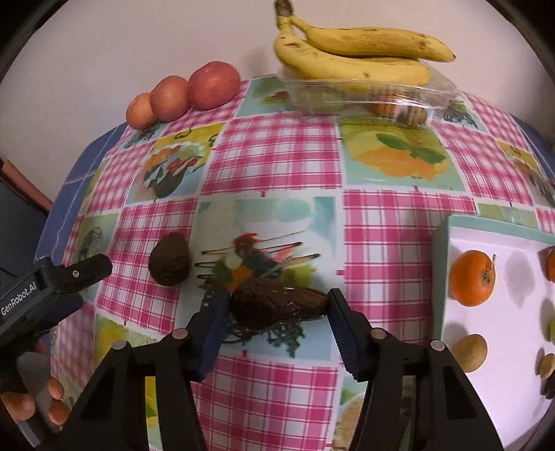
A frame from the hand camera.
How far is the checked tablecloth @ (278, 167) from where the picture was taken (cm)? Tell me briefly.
Estimated at 17.4cm.
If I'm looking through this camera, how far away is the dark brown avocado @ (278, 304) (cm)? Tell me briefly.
The dark brown avocado @ (278, 304) sits about 10.6cm away.
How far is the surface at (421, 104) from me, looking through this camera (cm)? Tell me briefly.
14.0cm or so.
